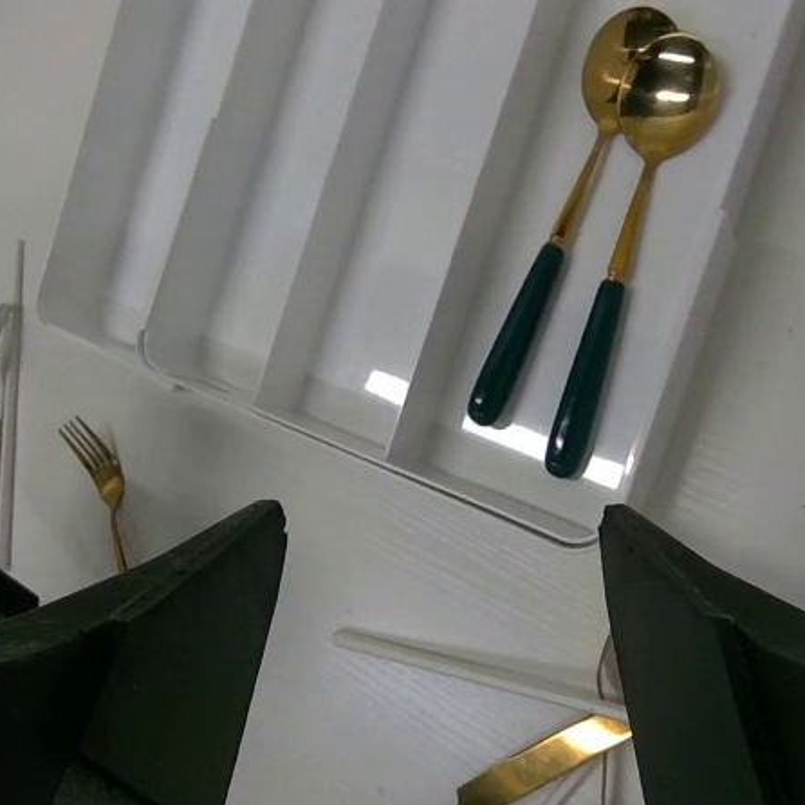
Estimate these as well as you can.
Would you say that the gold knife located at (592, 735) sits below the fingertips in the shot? Yes
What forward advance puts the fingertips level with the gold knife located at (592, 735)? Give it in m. 0.008 meters
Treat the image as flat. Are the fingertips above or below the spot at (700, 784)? Above
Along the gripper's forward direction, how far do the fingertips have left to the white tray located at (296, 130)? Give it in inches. 11.5 inches
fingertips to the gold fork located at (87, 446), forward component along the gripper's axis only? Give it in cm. 19.9 centimeters
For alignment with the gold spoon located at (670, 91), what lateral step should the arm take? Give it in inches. Right by 3.3 inches
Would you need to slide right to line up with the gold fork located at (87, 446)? No
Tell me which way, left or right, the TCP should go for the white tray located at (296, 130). Left
